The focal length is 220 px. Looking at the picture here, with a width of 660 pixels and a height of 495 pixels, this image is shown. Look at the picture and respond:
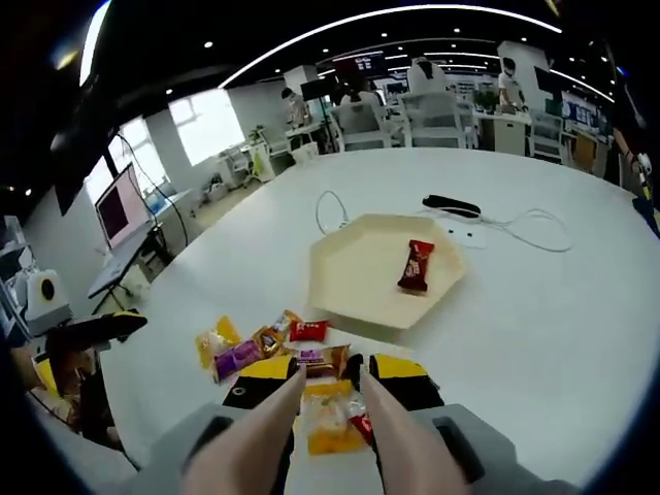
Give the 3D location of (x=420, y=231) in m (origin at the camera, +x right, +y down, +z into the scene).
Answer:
(0.135, -0.037, 0.320)

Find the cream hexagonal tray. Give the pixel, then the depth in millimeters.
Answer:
[361,268], 305 millimeters

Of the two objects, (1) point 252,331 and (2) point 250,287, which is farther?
(2) point 250,287

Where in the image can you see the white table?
(536,340)

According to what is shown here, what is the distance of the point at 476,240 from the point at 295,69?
664.0 cm

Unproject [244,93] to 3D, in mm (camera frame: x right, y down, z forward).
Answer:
(-2354, -4298, 4250)

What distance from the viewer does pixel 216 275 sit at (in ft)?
1.304

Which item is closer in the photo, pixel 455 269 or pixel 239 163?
pixel 455 269

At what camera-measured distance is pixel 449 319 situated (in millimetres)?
211

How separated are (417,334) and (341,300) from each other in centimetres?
10.2

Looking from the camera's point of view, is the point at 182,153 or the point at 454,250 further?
the point at 182,153

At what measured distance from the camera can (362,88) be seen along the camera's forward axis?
56.58 inches

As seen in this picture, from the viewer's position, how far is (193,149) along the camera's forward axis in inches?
146.04

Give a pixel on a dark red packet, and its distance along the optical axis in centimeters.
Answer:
(416, 265), 26.2 centimeters

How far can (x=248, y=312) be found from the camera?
0.974ft

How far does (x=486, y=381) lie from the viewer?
5.63 inches

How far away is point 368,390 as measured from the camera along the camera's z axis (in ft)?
0.267

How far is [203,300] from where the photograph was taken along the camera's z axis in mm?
346

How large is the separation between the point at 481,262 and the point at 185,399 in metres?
0.449

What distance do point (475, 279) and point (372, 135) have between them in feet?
5.748

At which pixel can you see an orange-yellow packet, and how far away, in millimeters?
[328, 428], 143 millimeters

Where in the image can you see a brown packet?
(322,361)
